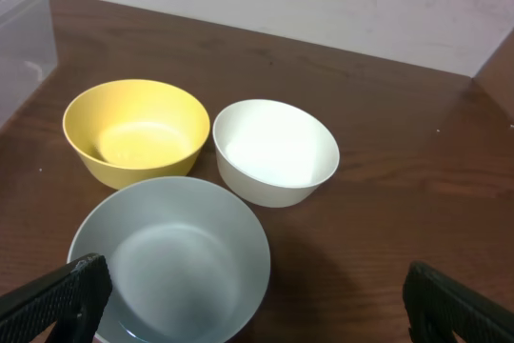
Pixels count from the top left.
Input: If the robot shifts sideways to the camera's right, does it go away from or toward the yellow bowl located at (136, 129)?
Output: away from
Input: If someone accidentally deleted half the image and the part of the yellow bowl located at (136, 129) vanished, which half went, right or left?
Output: left
